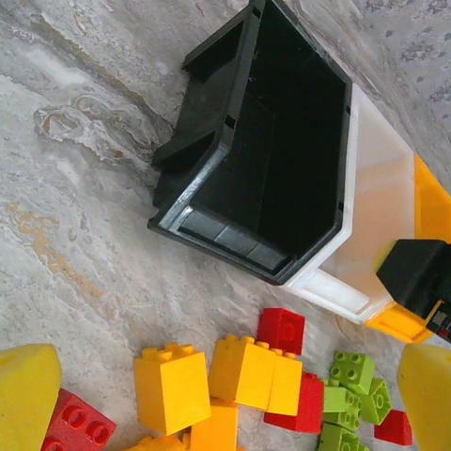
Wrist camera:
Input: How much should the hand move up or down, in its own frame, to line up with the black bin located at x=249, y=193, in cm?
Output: down 3.9 cm
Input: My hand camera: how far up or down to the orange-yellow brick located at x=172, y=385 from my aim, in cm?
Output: down 9.8 cm
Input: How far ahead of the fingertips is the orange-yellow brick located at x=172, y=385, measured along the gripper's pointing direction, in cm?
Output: 7.9 cm
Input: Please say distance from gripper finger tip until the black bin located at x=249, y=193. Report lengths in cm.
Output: 23.4 cm
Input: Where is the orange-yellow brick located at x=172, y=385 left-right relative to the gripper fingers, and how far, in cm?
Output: left 3.1 cm
